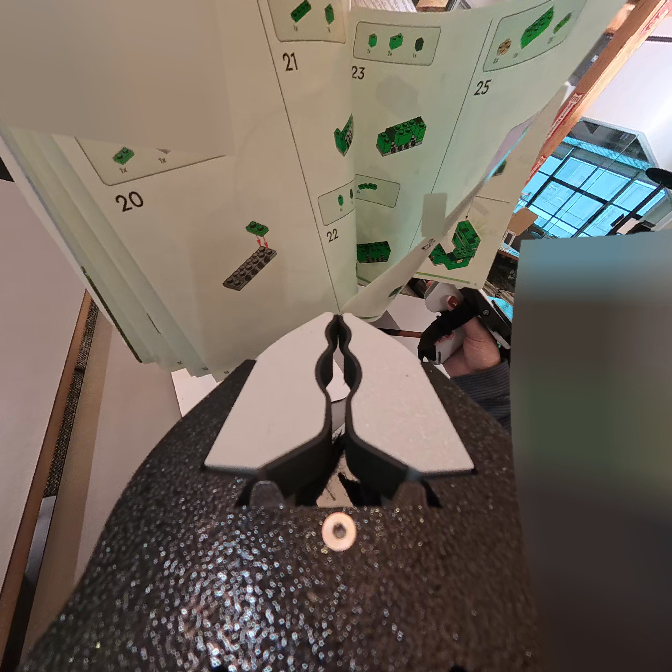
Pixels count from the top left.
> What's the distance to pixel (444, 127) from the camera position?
I'd estimate 8.1 in.
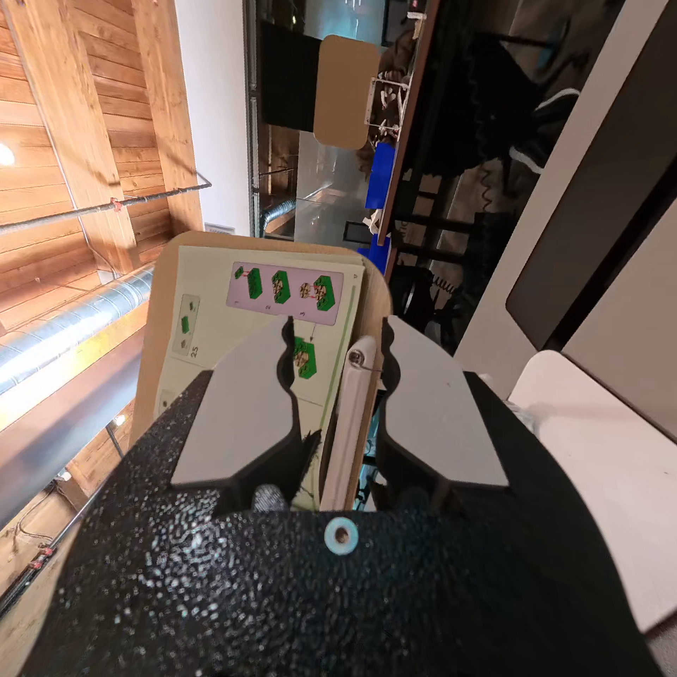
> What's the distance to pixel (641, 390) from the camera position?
I'd estimate 6.6 in.
